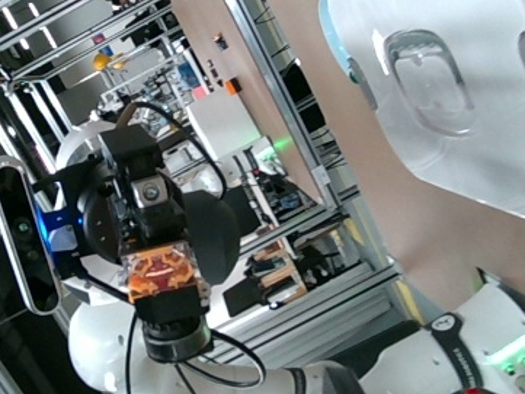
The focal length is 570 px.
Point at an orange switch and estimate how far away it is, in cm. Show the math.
Position in the image: (162, 269)
Edges: (128, 277), (191, 262)
Size in the image = √((191 - 128)² + (277 - 262)²) = 65 px
True size ≈ 3.7 cm
Depth = focal length × true size / size in the image = 570 × 3.7 / 65 = 32.4 cm
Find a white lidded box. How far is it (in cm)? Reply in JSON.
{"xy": [485, 69], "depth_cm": 37.8}
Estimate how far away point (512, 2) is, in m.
0.318
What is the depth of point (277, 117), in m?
2.423
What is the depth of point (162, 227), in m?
0.329
